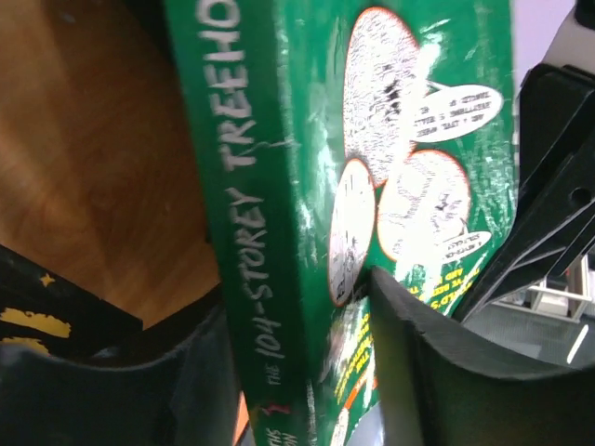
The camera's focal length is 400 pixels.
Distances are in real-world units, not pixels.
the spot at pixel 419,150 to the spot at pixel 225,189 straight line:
8 cm
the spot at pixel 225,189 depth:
8 cm
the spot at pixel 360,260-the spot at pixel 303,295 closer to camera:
The spot at pixel 303,295
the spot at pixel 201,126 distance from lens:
7 cm
